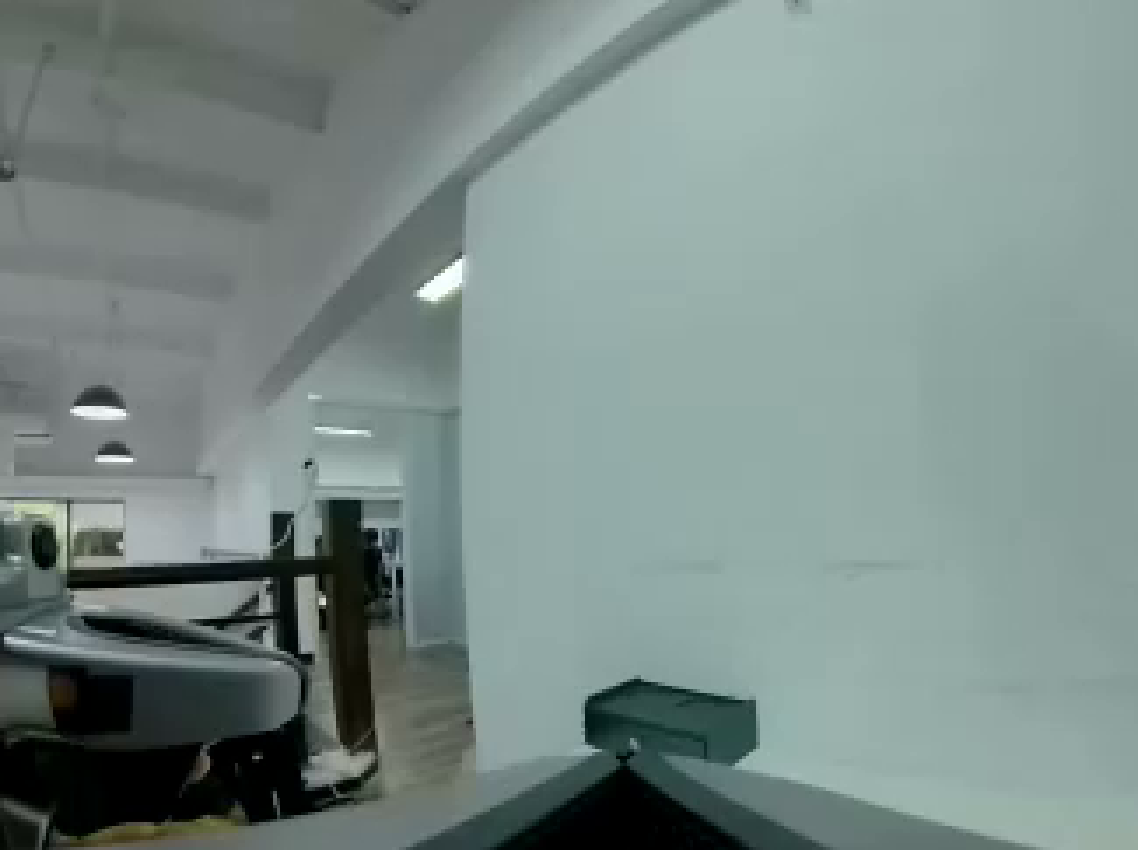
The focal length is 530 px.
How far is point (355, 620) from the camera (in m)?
2.150
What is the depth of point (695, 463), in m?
0.831
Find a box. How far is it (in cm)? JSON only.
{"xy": [670, 722], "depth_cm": 72.3}
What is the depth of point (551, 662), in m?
1.058
